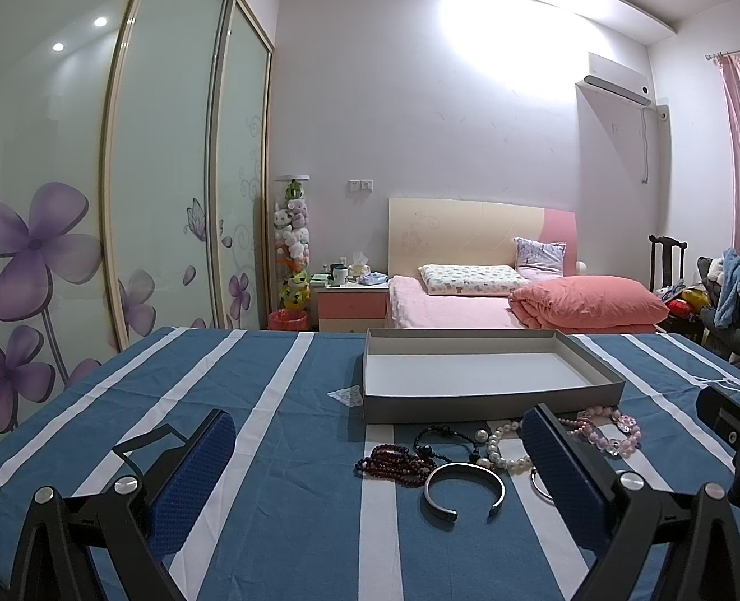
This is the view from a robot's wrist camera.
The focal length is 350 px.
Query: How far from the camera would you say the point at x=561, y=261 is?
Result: Roughly 2.32 meters.
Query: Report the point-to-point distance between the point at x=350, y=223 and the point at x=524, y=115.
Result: Roughly 1.62 meters.
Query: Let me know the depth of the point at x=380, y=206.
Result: Roughly 2.42 meters.
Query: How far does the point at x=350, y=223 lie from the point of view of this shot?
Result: Roughly 2.44 meters.
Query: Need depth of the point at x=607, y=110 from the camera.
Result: Roughly 2.17 meters.
